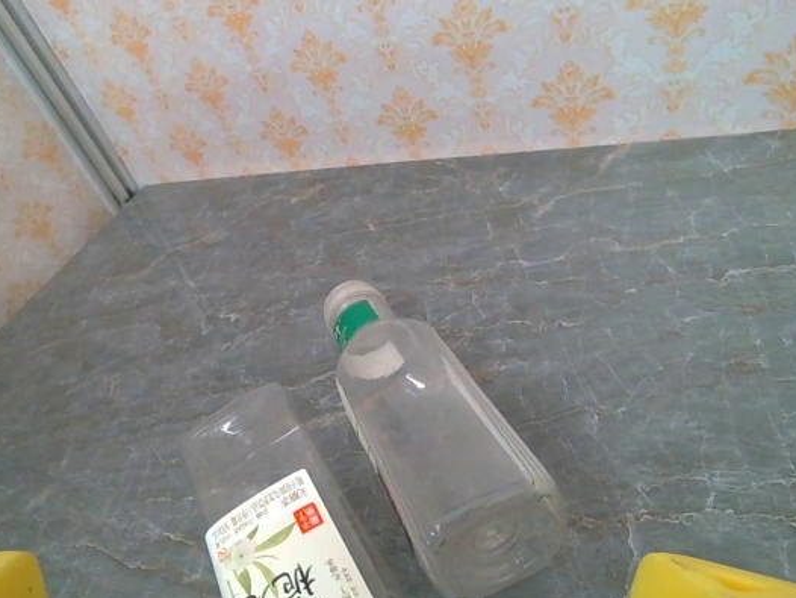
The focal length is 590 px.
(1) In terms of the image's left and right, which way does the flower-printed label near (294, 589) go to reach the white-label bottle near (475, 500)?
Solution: right
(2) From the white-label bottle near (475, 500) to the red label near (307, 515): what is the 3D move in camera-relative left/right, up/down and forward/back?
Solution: 0.064 m left; 0.016 m down; 0.041 m forward
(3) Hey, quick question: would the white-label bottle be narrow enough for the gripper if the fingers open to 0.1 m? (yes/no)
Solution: yes
